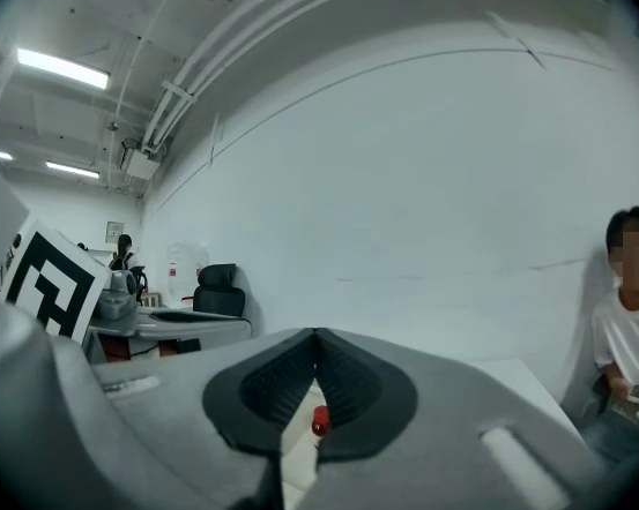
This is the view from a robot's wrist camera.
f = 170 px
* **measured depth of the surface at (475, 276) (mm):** 474
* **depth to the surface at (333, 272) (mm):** 733
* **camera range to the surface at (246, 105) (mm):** 1154
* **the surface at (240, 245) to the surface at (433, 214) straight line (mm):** 1022
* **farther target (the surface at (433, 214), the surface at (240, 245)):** surface at (240, 245)
